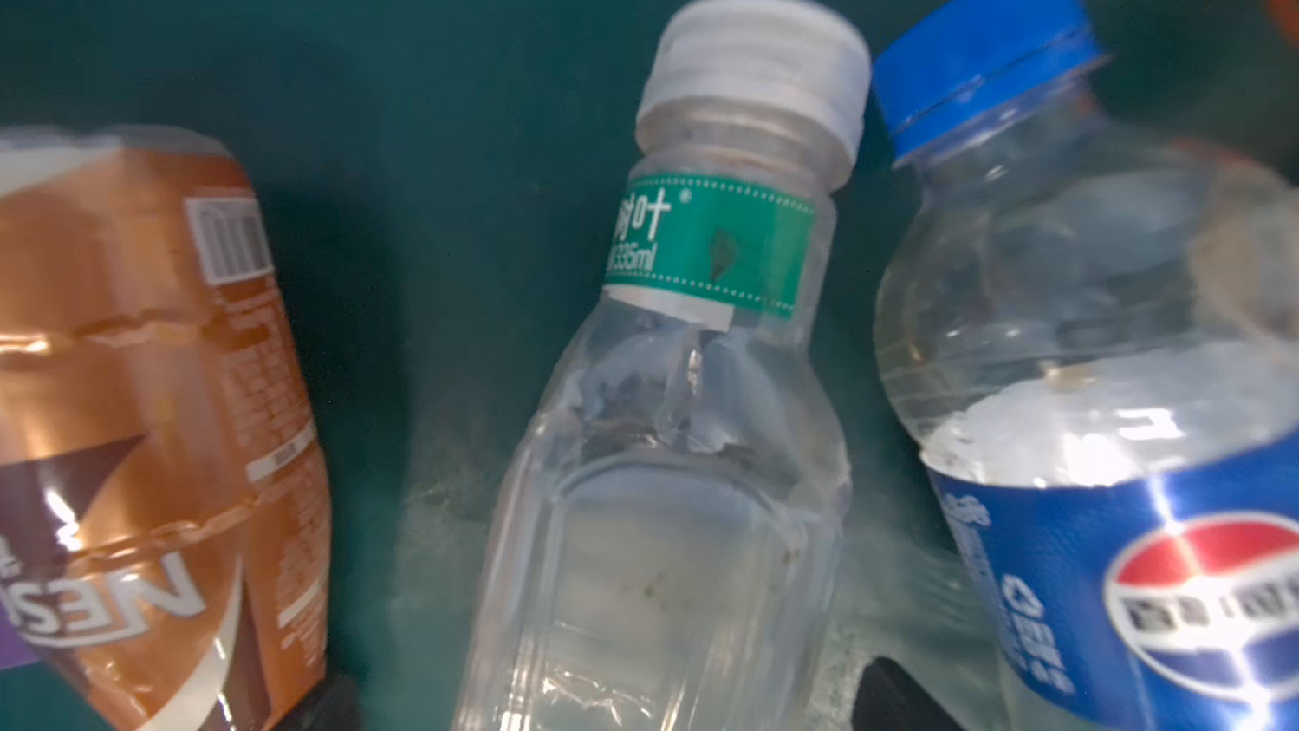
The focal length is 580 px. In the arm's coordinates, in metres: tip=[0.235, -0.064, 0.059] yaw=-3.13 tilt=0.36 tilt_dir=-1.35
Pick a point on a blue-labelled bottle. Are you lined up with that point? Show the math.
Blue-labelled bottle: pixel (1107, 337)
Where the gripper would land: (607, 544)
Error right in the image ≈ 0.074 m
Error up in the image ≈ 0.054 m
Image right, in the arm's axes = (cos(yaw), sin(yaw)) = (cos(-3.13), sin(-3.13)) = (-1.000, -0.012)
Image up, in the arm's axes = (-sin(yaw), cos(yaw)) = (0.012, -1.000)
Move = error right × image right + error up × image up = 0.074 × (-1.000, -0.012) + 0.054 × (0.012, -1.000) = (-0.073, -0.055) m
Goal = tip + move = (0.235, -0.064) + (-0.073, -0.055) = (0.162, -0.119) m
Distance to move = √((-0.073)² + (-0.055)²) = 0.091 m
Lined up (within 0.02 m)? 0.091 ≥ 0.02, so no
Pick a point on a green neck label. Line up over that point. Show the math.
Green neck label: pixel (708, 236)
Where the gripper would land: (607, 544)
Error right in the image ≈ 0.019 m
Error up in the image ≈ 0.068 m
Image right, in the arm's axes = (cos(yaw), sin(yaw)) = (cos(-3.13), sin(-3.13)) = (-1.000, -0.012)
Image up, in the arm's axes = (-sin(yaw), cos(yaw)) = (0.012, -1.000)
Move = error right × image right + error up × image up = 0.019 × (-1.000, -0.012) + 0.068 × (0.012, -1.000) = (-0.018, -0.068) m
Goal = tip + move = (0.235, -0.064) + (-0.018, -0.068) = (0.217, -0.132) m
Distance to move = √((-0.018)² + (-0.068)²) = 0.070 m
Already lined up (within 0.02 m)? 0.070 ≥ 0.02, so no
